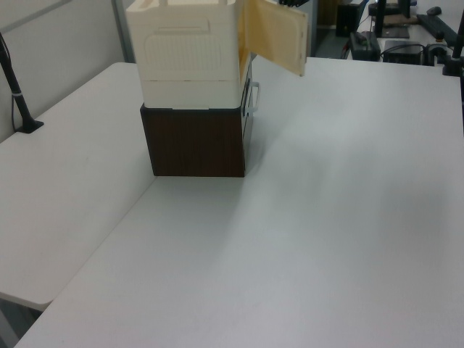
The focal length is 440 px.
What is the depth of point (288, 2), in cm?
110.7
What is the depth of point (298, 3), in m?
1.12
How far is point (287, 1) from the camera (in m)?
1.10
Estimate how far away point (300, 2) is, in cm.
112.3
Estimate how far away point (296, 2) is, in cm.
111.7
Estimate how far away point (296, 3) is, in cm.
112.8
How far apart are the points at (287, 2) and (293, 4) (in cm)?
2.4
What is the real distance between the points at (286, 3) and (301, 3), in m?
0.04
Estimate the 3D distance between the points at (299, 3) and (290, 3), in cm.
2.3
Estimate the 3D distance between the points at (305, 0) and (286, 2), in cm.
5.3
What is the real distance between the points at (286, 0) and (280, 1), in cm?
2.0
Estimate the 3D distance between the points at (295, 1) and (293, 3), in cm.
1.1
